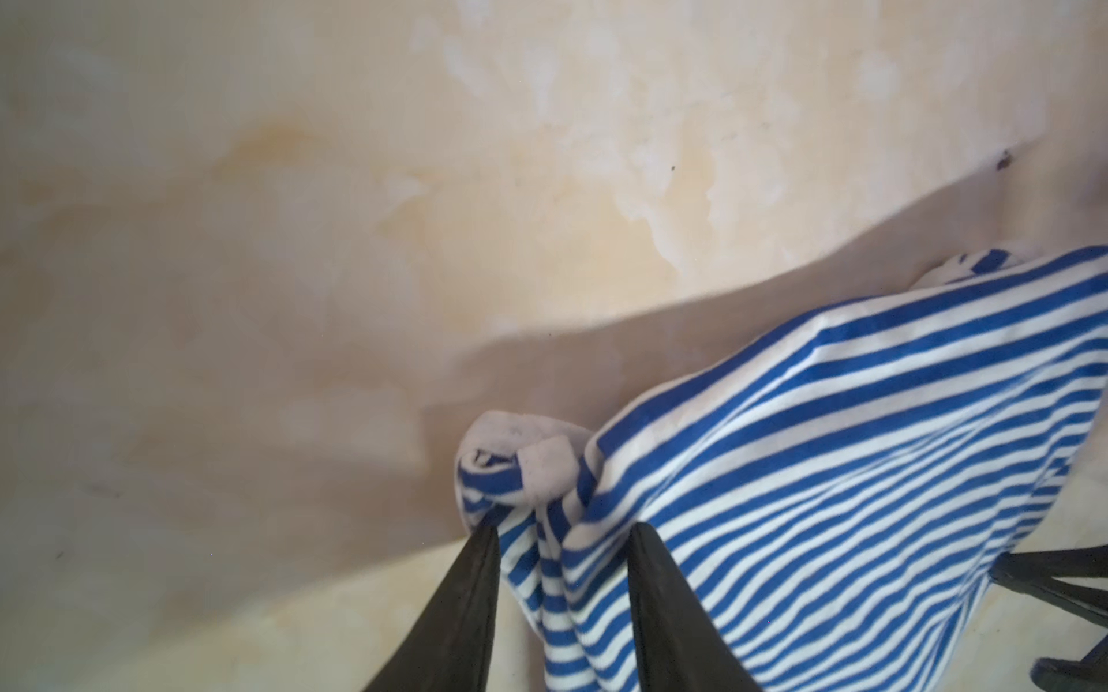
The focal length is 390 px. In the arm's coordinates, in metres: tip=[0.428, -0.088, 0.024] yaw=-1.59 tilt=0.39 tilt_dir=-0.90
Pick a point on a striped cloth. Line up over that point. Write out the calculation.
Striped cloth: pixel (837, 472)
Where the gripper would land: (556, 555)
Gap right in the picture ≈ 0.083 m
Gap up in the picture ≈ 0.010 m
Picture right, in the arm's axes = (cos(yaw), sin(yaw)) = (cos(-1.59), sin(-1.59)) = (-0.019, -1.000)
Picture up, in the arm's axes = (-sin(yaw), cos(yaw)) = (1.000, -0.019)
Move = gap right * picture right + gap up * picture up = 0.083 * (-0.019, -1.000) + 0.010 * (1.000, -0.019) = (0.008, -0.083) m
Target = tip + move = (0.428, -0.088) + (0.008, -0.083) = (0.436, -0.171) m
Distance to move = sqrt(0.008^2 + (-0.083)^2) = 0.083 m
Lined up before the move (within 0.02 m)? 0.083 >= 0.02, so no
